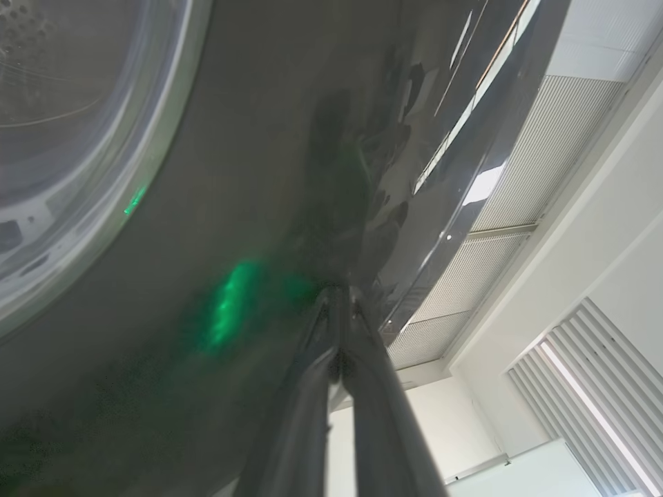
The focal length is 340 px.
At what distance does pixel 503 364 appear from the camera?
2415mm

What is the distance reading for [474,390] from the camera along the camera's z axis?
2.65m

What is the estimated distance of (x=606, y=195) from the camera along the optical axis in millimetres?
1828

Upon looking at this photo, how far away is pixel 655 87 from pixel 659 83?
0.02 m

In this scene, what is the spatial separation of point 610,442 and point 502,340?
80.7 centimetres

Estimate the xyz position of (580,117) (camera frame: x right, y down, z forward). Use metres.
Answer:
(1.262, -0.667, 1.629)

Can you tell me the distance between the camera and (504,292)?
7.745 ft

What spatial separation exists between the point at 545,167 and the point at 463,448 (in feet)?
6.44

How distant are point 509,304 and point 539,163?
1.06 metres

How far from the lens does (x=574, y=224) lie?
1.97 meters

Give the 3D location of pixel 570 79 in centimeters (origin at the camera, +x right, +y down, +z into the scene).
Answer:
(108.5, -76.9, 144.9)

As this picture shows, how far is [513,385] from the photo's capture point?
236.1cm

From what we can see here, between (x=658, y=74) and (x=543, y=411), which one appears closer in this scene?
(x=658, y=74)

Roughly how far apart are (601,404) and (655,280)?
768mm

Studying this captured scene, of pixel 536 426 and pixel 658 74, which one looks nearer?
pixel 658 74

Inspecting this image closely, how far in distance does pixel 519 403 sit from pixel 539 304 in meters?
0.73

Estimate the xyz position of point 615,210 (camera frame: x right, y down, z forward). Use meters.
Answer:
(1.578, -0.212, 1.791)

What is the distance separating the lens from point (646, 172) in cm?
167.7

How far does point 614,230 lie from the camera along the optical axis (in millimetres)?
1797

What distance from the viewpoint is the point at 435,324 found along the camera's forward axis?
252.0 cm
